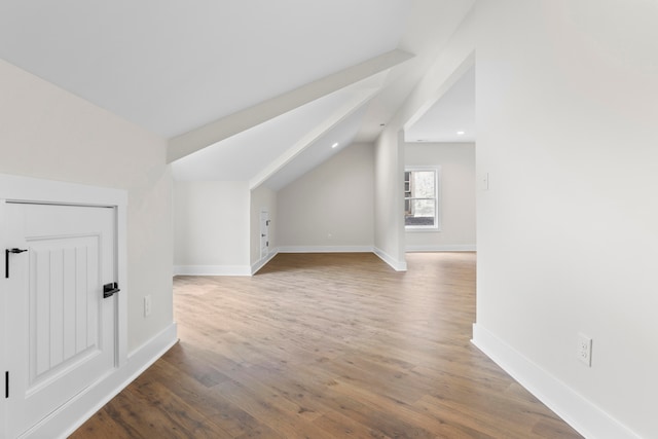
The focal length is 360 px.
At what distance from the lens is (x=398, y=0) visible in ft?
7.43

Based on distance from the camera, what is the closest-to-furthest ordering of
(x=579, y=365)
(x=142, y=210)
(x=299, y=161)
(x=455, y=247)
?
1. (x=579, y=365)
2. (x=142, y=210)
3. (x=299, y=161)
4. (x=455, y=247)

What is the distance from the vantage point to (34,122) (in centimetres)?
133

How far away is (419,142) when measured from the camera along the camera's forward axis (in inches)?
340

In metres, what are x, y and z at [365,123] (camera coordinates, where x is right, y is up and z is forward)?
(0.65, 1.71, 6.51)

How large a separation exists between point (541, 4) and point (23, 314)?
2.57 meters

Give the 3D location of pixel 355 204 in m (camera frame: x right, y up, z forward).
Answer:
(0.63, 0.37, 8.78)

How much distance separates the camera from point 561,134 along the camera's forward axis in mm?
1617

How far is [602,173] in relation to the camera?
4.51 ft

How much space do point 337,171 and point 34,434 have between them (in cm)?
776

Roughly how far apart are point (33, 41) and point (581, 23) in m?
2.01

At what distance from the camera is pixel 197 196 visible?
5121 millimetres

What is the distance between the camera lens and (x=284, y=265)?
638 centimetres

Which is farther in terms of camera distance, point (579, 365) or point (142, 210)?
point (142, 210)

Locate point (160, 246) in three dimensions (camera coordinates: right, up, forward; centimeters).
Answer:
(-110, -18, 239)

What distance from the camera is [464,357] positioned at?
2297mm

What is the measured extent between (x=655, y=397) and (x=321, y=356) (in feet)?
5.30

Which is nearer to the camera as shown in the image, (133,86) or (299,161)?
(133,86)

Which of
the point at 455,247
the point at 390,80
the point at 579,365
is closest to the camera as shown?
the point at 579,365

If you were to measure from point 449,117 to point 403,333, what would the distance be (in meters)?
4.57

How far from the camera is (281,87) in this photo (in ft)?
8.52

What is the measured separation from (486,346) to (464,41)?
220cm

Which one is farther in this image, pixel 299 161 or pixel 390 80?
pixel 299 161
